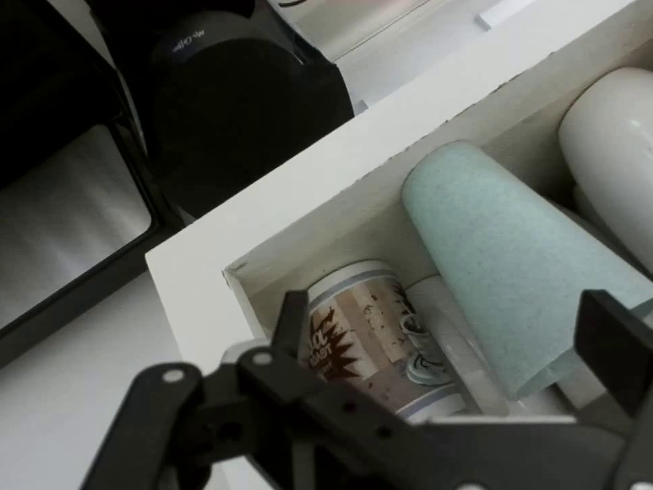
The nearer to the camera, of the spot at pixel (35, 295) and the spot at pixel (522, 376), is the spot at pixel (522, 376).
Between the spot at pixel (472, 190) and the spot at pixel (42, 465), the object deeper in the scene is the spot at pixel (42, 465).
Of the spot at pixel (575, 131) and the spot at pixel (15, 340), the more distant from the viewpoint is the spot at pixel (15, 340).
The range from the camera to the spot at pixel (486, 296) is 22.4 centimetres.
